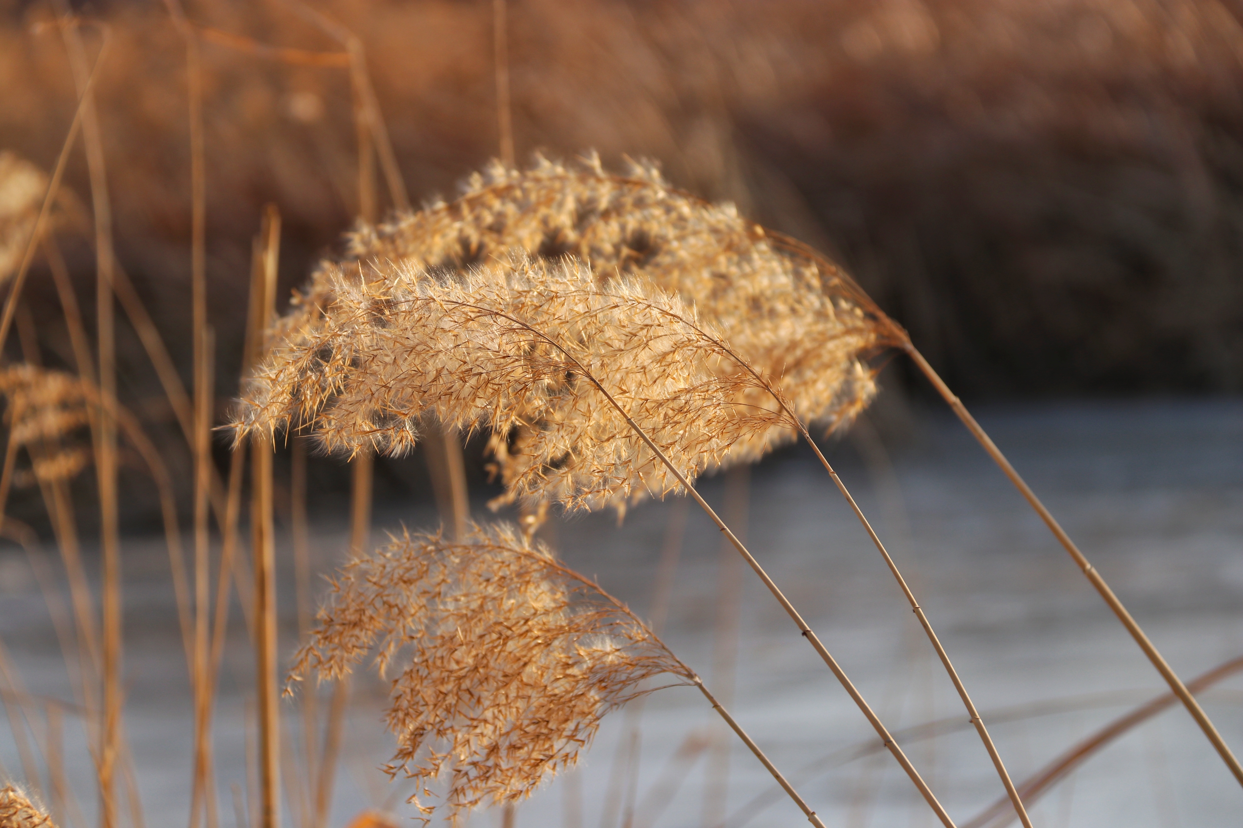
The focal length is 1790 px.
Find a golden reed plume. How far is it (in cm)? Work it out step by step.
Pixel: (523, 278)
Opposite edges: (270, 338), (876, 328)
Size in the image = √((876 - 270)² + (338 - 328)²) = 606 px
Real size ≈ 25.2 cm
Distance = focal length · real size / size in the image = 1790 · 25.2 / 606 = 74.4 cm
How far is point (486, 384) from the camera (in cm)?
70.2
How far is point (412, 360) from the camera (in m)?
0.689
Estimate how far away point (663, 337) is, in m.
0.727
